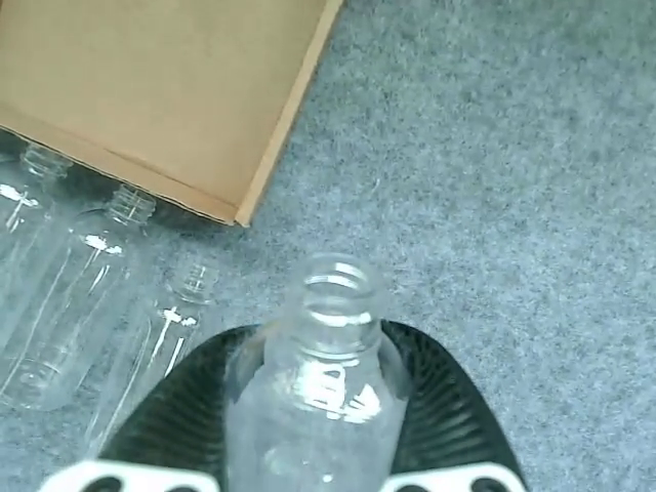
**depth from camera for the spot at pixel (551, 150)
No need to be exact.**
Roughly 24 centimeters.

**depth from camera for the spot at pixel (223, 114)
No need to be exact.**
Roughly 23 centimeters.

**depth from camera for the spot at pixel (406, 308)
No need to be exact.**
Roughly 25 centimeters.

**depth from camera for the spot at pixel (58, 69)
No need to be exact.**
Roughly 22 centimeters.

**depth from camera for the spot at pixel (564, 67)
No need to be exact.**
Roughly 23 centimeters.

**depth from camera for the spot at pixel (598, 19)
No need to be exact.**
Roughly 23 centimeters.

